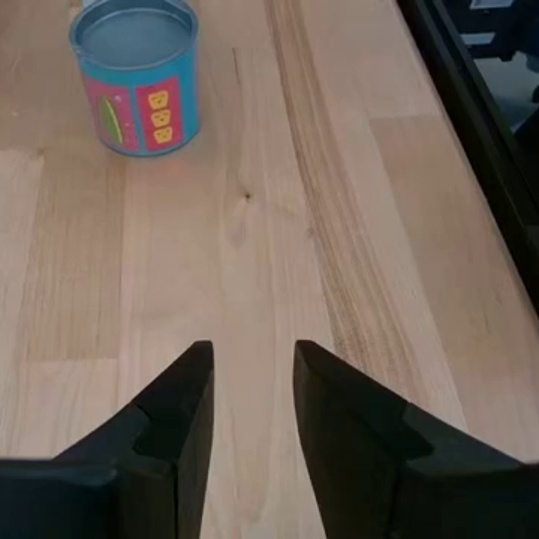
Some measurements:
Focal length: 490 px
Looking down the gripper's axis, how far ahead of the tips is the can near (131,35) (meters)?

approximately 0.174 meters

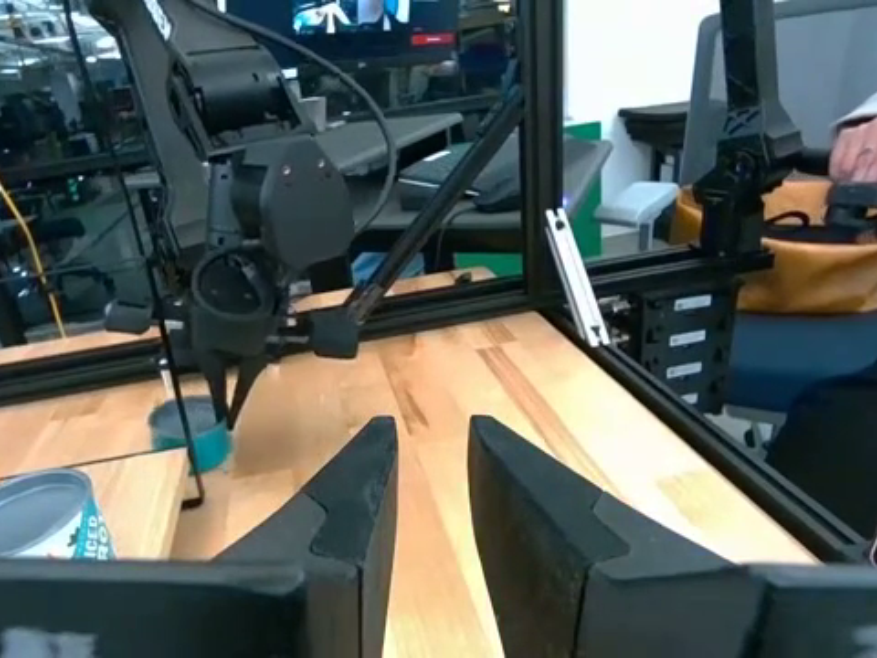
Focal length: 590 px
Looking down the gripper's axis, how far ahead of the tips is the can near (37,520) (meters)?

approximately 0.133 meters

